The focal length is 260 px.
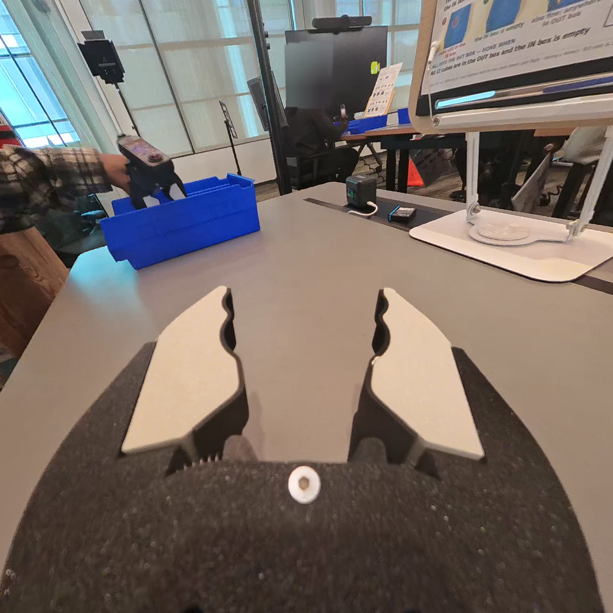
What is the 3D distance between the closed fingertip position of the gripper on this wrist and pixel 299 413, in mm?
110

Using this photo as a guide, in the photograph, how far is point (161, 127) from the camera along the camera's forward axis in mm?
4103

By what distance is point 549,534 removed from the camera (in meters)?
0.047

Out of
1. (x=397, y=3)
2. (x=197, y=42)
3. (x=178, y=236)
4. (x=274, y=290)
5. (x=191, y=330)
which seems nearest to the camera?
(x=191, y=330)

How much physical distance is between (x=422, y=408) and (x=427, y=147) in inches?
82.96

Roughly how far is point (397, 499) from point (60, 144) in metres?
5.420

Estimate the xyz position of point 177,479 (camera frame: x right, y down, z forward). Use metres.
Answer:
(-0.025, 0.033, 0.049)

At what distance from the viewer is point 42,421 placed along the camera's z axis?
23.4cm

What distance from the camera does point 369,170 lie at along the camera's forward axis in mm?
4639

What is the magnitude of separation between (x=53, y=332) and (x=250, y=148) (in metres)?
5.324

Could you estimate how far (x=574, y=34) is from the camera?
229 millimetres

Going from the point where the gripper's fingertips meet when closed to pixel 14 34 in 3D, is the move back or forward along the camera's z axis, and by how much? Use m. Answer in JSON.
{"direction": "forward", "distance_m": 2.862}

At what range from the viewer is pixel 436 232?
421mm

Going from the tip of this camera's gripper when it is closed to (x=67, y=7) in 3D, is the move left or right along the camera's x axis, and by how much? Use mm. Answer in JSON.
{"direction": "left", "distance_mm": 2895}

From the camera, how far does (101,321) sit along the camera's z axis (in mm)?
363

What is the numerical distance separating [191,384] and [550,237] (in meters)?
0.464

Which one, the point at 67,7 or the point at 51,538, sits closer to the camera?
the point at 51,538

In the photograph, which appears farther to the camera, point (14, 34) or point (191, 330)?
point (14, 34)

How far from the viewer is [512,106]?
0.927ft

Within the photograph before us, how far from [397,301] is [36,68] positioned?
17.878 ft

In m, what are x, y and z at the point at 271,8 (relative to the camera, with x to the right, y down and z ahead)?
(-0.562, -4.756, 4.100)

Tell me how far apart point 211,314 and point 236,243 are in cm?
46.5

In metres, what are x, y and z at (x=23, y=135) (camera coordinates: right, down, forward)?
(-3.721, -2.255, 3.385)

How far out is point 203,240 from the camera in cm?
52.9

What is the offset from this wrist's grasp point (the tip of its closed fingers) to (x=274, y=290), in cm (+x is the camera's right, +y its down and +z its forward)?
(-4.4, -1.3, 21.5)

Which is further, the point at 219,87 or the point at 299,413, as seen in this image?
the point at 219,87

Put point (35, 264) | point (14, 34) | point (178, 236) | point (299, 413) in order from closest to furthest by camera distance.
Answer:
point (299, 413) < point (178, 236) < point (35, 264) < point (14, 34)
